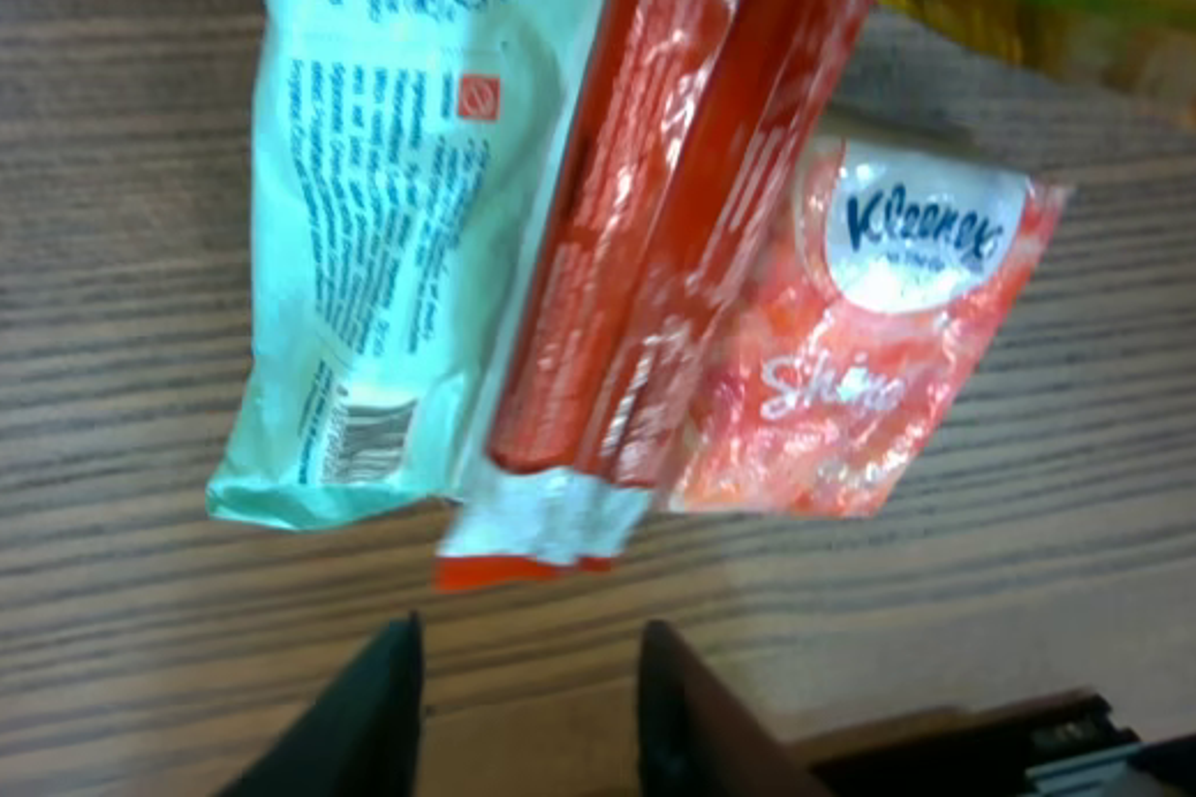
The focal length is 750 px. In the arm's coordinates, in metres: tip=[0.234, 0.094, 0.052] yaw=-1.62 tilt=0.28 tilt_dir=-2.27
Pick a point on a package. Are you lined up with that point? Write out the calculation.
Package: pixel (897, 259)
Spot straight below the gripper: (458, 375)
Error right in the image ≈ 0.069 m
Error up in the image ≈ 0.031 m
Image right, in the arm's axes = (cos(yaw), sin(yaw)) = (cos(-1.62), sin(-1.62)) = (-0.049, -0.999)
Image up, in the arm's axes = (-sin(yaw), cos(yaw)) = (0.999, -0.049)
Move = error right × image right + error up × image up = 0.069 × (-0.049, -0.999) + 0.031 × (0.999, -0.049) = (0.028, -0.070) m
Goal = tip + move = (0.234, 0.094) + (0.028, -0.070) = (0.262, 0.024) m
Length of the move = √(0.028² + (-0.070)²) = 0.075 m
Lined up (within 0.02 m)? 0.075 ≥ 0.02, so no
